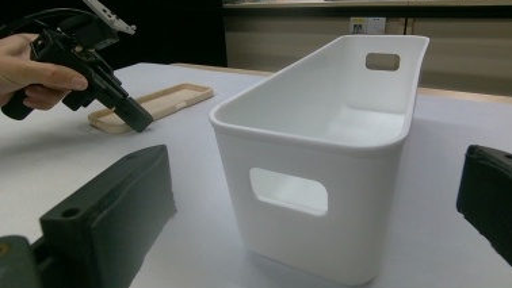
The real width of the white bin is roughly 90 millimeters.
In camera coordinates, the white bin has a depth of 120 millimeters.
